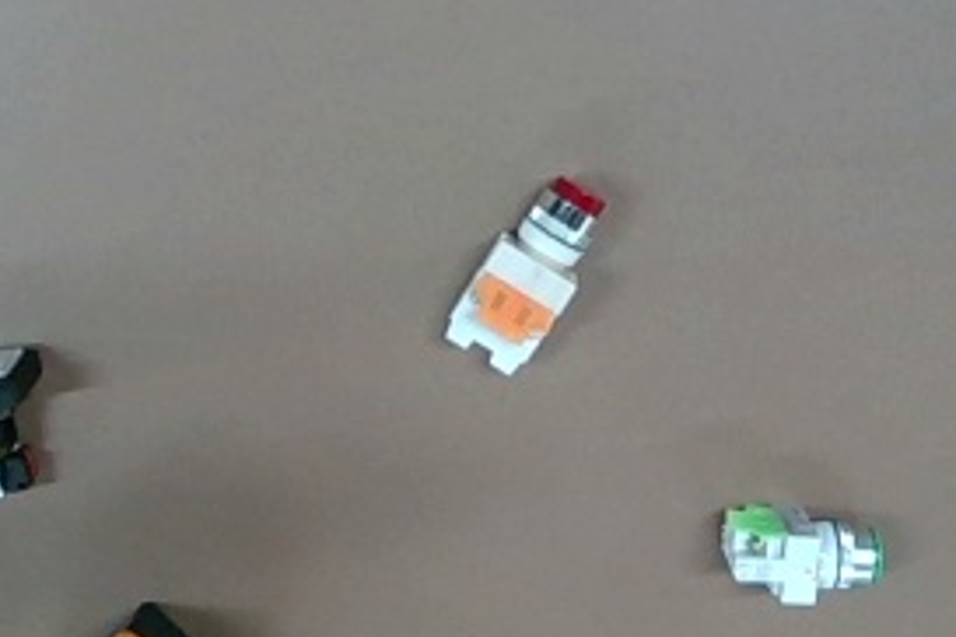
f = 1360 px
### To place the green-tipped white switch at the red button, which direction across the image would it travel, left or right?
left

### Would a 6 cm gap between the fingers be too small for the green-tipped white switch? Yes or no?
no

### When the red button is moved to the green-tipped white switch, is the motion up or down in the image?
down

